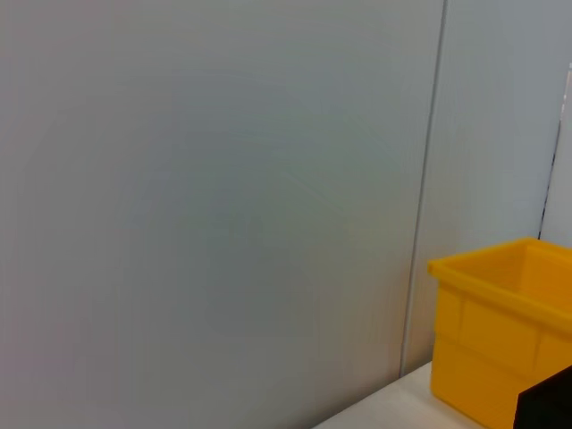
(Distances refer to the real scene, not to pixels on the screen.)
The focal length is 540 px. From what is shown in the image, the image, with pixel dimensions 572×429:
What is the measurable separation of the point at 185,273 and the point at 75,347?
0.068m

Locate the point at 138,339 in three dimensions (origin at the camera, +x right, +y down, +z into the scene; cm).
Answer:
(-7.5, 6.6, 29.3)

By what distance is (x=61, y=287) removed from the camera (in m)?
0.254

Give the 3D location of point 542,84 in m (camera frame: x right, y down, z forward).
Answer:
(0.307, -0.155, 0.644)

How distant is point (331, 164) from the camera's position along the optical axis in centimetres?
36.8

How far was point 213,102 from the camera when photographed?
289mm

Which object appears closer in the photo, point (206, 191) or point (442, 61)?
point (206, 191)

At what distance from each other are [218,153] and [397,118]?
6.68 inches

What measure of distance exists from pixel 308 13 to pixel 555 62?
1.594 ft

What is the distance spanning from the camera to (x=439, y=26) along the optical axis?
0.421 m

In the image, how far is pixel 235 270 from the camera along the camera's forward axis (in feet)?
1.081

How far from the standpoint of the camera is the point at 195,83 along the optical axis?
0.278 metres

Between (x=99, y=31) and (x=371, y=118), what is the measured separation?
8.16 inches

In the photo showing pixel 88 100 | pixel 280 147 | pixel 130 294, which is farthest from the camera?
pixel 280 147

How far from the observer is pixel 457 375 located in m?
0.438

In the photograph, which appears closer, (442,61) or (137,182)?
(137,182)

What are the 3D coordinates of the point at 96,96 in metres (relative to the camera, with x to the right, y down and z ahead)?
(-0.082, -0.054, 0.243)

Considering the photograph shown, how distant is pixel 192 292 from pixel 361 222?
0.155 meters

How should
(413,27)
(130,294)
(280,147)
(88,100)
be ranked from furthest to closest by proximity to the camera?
(413,27), (280,147), (130,294), (88,100)

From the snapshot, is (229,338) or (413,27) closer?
(229,338)

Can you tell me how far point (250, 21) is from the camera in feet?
0.960

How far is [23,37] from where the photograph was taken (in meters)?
0.217

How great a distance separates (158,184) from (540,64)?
533 mm
